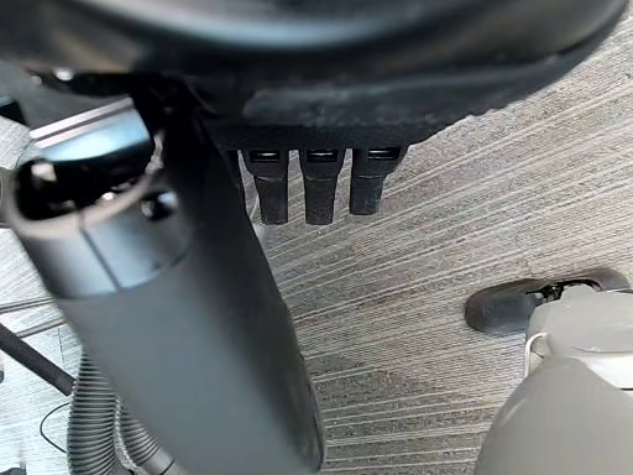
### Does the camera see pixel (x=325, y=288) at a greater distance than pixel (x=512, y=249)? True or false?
True

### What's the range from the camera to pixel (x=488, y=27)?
It's about 4.7 cm away.

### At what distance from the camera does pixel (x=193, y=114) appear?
About 5.9 cm.

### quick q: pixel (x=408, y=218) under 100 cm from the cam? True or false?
True

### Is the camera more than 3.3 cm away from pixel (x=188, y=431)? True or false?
True

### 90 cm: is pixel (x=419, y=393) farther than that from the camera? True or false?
False

